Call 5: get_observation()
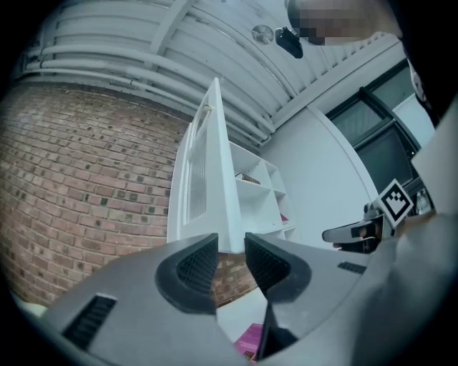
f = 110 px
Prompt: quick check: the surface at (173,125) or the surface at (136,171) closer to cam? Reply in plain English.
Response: The surface at (136,171) is closer to the camera.

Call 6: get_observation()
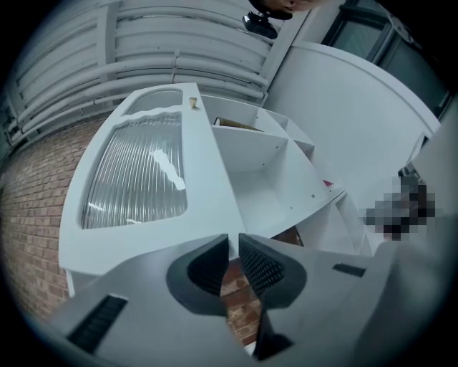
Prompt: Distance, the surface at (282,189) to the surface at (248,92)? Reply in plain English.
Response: Estimated: 1111 millimeters.

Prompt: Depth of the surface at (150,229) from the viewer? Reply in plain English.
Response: That's 105 millimeters.

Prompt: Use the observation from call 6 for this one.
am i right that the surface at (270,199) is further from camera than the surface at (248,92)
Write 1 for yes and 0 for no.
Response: 0

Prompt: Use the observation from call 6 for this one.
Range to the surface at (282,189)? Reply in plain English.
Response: It's roughly 515 millimeters from the lens.

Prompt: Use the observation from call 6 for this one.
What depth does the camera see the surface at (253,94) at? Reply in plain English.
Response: 1011 millimeters or so.

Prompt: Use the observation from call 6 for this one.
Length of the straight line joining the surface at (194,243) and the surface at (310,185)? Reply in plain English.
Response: Roughly 469 millimeters in a straight line.

